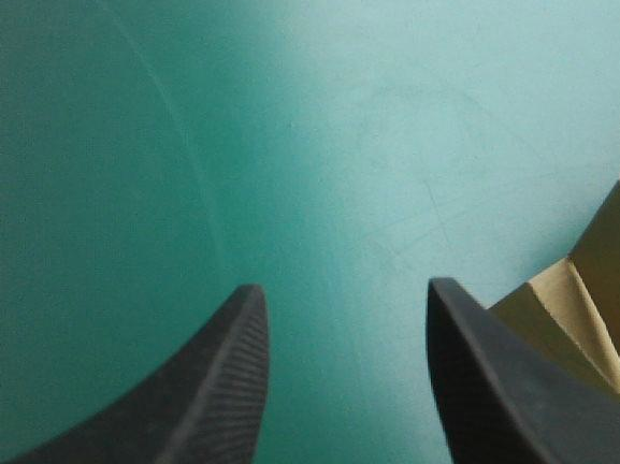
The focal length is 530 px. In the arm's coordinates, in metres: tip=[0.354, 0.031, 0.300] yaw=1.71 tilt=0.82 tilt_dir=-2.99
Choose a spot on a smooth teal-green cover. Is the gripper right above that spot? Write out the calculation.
Smooth teal-green cover: at (335, 128)
Going straight down, the gripper lands at: (349, 395)
Gap right in the image ≈ -0.005 m
Gap up in the image ≈ 0.189 m
Image right, in the arm's axes = (cos(yaw), sin(yaw)) = (cos(1.71), sin(1.71)) = (-0.139, 0.990)
Image up, in the arm's axes = (-sin(yaw), cos(yaw)) = (-0.990, -0.139)
Move = gap right * image right + gap up * image up = -0.005 * (-0.139, 0.990) + 0.189 * (-0.990, -0.139) = (-0.186, -0.031) m
Target = tip + move = (0.354, 0.031) + (-0.186, -0.031) = (0.168, 0.000) m
Length of the move = sqrt((-0.186)^2 + (-0.031)^2) = 0.189 m
Lined up (within 0.02 m)? 0.189 >= 0.02, so no
